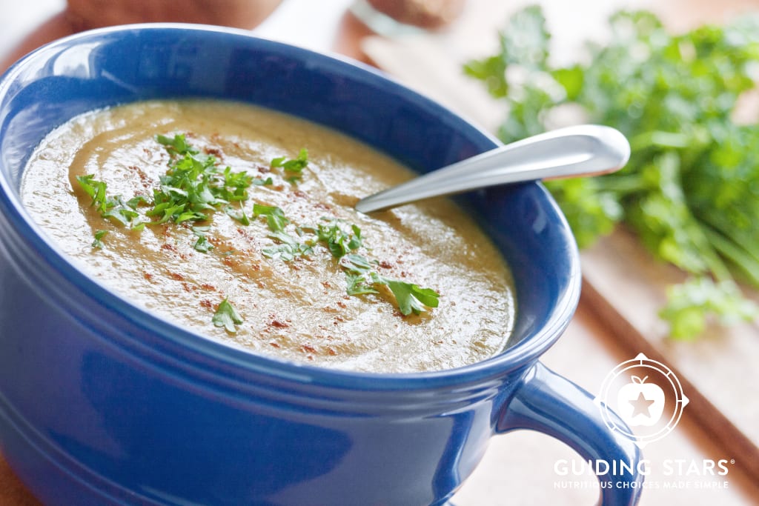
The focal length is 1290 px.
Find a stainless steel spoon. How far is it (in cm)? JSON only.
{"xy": [515, 165], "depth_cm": 28.4}
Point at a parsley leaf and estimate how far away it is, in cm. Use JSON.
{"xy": [411, 296], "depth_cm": 26.2}
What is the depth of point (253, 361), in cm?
20.1
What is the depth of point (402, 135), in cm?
31.2
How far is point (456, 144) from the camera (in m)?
0.304
